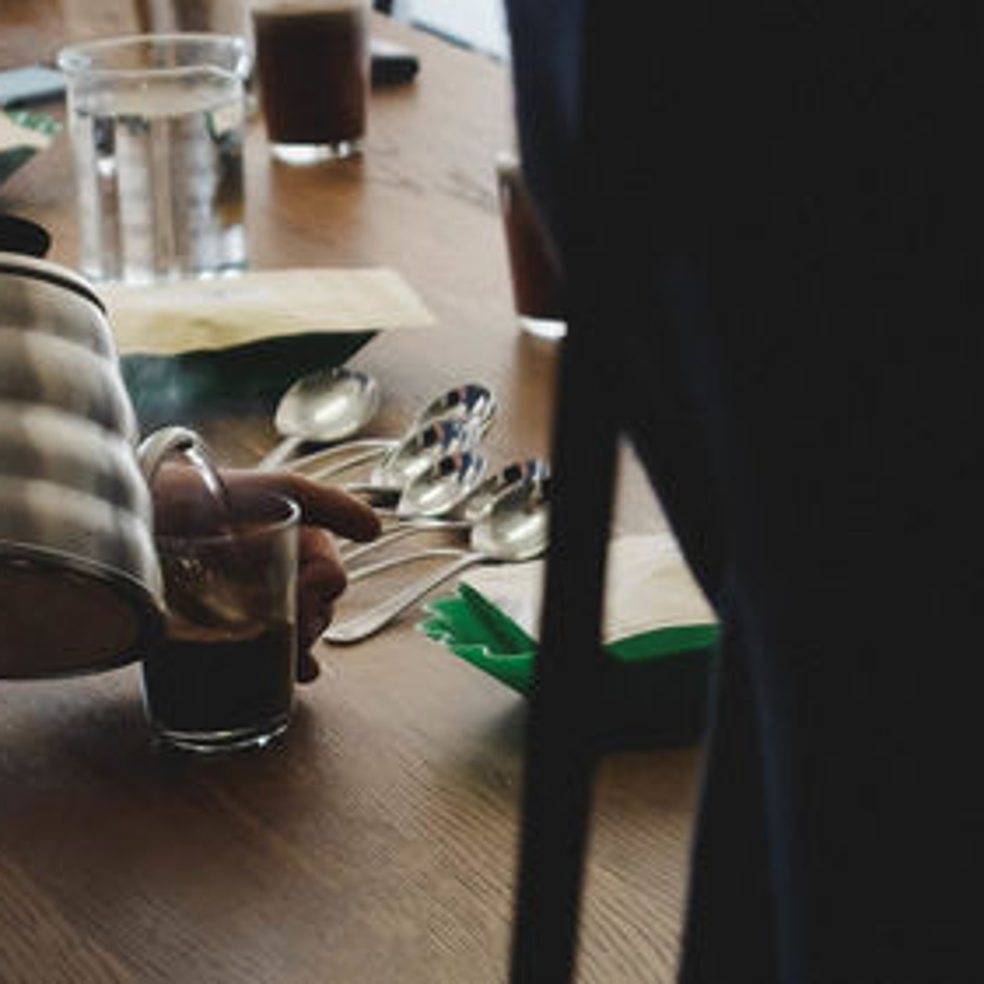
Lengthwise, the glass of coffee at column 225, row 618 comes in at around 0.3 feet.
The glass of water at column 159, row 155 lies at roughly 5.8 feet from the camera.
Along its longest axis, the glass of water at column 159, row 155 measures 0.4 feet.
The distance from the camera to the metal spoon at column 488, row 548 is 4.6 feet.
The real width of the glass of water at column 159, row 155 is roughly 0.3 feet.
